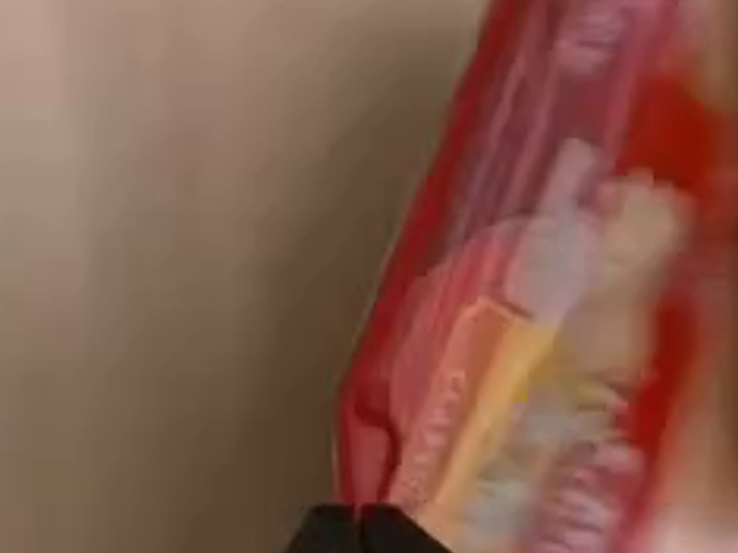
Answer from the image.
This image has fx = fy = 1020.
**Under 30cm from the camera, the point at [265, 532]?**
yes

**Need depth of the point at [221, 152] from the camera.**
about 13.5cm

**How far apart, point to point, are the point at [573, 146] and the point at [526, 124]?**
about 0.8cm

**What distance separates the point at [161, 397] from the camera?**
about 13.2cm

